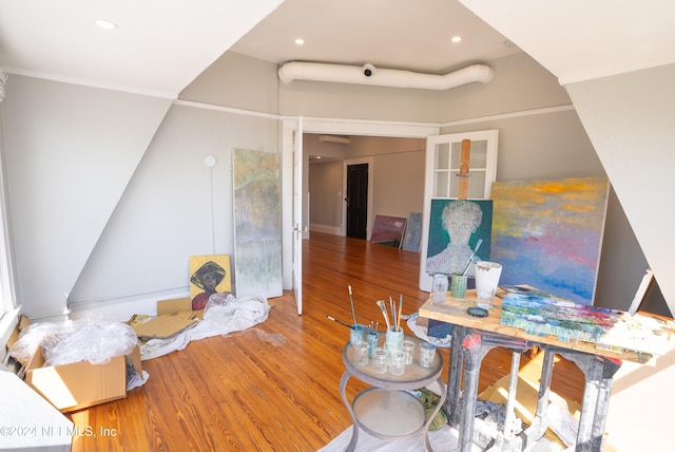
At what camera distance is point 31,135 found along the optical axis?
2.42 meters

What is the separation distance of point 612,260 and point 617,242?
19 centimetres

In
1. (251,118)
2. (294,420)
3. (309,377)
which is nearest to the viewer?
(294,420)

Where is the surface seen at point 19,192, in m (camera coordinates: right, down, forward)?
(-2.50, -0.26, 2.43)

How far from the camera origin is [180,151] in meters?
3.31

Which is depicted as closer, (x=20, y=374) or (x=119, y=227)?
(x=20, y=374)

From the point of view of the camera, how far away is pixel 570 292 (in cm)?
296

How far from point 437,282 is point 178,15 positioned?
1942 millimetres

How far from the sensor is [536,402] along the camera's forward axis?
2.06 m

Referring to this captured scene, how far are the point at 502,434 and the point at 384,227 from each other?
20.5 ft

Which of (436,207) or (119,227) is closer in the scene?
(119,227)

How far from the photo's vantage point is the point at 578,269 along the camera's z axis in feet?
9.59

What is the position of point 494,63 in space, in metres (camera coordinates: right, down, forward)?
(1.84, -1.90, 3.63)

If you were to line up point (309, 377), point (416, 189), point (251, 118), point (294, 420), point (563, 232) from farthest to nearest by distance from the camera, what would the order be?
1. point (416, 189)
2. point (251, 118)
3. point (563, 232)
4. point (309, 377)
5. point (294, 420)

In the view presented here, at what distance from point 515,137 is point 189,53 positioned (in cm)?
339

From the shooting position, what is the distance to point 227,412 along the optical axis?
1949 mm

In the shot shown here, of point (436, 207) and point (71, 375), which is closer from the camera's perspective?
point (71, 375)

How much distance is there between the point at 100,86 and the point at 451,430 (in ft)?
11.7

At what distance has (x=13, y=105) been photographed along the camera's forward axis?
2342mm

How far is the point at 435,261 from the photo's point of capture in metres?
3.90

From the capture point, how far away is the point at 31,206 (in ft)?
8.11

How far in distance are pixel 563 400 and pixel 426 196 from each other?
2.61 metres

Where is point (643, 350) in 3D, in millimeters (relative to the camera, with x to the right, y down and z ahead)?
(1131, 457, 1143)
